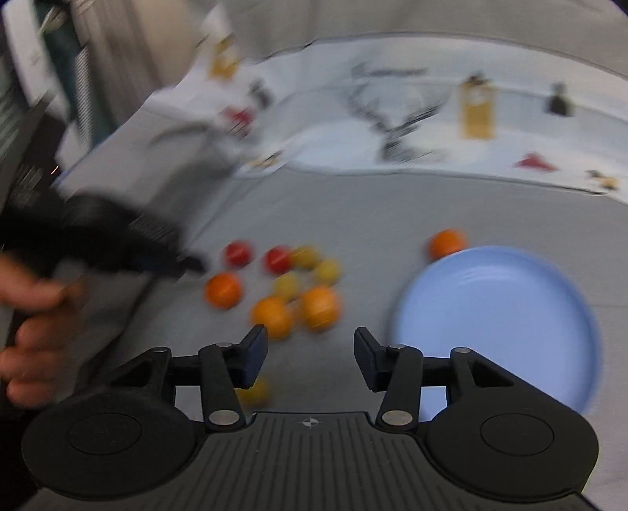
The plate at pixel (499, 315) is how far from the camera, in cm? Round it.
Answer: It's 22 centimeters away.
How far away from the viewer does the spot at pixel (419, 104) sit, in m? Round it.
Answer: The spot at pixel (419, 104) sits about 0.44 meters away.
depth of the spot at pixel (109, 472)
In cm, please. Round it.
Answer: The spot at pixel (109, 472) sits about 3 centimeters away.
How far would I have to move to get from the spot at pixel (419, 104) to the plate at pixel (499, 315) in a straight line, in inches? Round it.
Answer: About 15 inches.
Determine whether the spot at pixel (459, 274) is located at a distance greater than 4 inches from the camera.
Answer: Yes
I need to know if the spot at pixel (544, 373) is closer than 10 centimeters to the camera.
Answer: No
